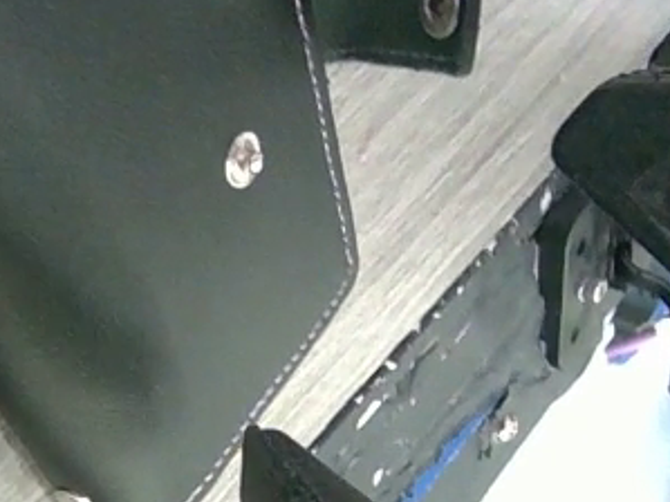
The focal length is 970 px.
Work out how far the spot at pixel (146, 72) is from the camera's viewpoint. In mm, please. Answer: 132
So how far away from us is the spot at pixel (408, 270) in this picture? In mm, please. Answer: 263
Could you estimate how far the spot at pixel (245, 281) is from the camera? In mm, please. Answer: 166
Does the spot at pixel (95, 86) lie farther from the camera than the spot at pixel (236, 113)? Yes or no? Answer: No.
